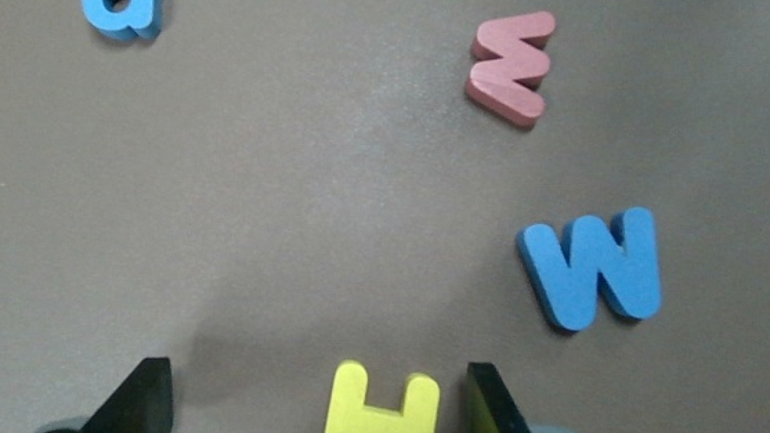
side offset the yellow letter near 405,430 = right: 2.5cm
